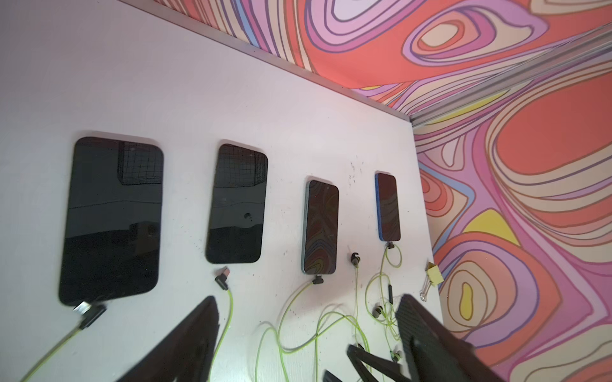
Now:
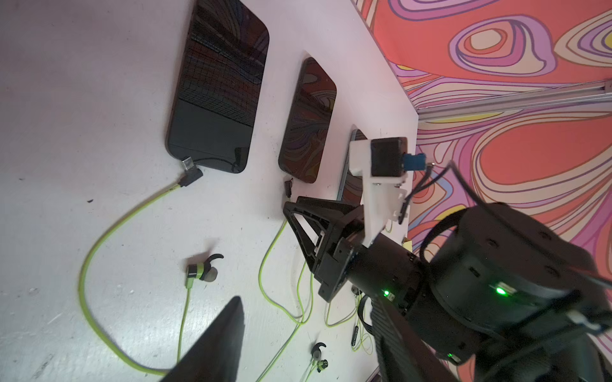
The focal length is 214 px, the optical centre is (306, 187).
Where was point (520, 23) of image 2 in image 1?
[470, 6]
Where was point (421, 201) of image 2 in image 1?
[441, 214]
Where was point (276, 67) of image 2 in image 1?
[186, 169]
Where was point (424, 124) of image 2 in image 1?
[421, 128]
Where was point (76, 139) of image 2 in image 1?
out of view
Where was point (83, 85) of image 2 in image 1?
out of view
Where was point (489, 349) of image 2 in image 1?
out of view
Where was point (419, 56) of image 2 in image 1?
[378, 73]
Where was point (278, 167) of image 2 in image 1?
[208, 260]
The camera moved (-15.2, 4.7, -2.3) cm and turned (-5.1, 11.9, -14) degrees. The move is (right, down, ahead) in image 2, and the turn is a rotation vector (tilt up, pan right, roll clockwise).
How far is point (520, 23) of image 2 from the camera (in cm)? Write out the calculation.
Match in image 1: (470, 6)
Lens distortion: small, but non-square pixels can throw off triangulation
Depth: about 41.3 cm
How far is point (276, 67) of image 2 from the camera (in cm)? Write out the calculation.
Match in image 1: (186, 169)
Lens distortion: small, but non-square pixels can throw off triangulation
Depth: about 24.9 cm
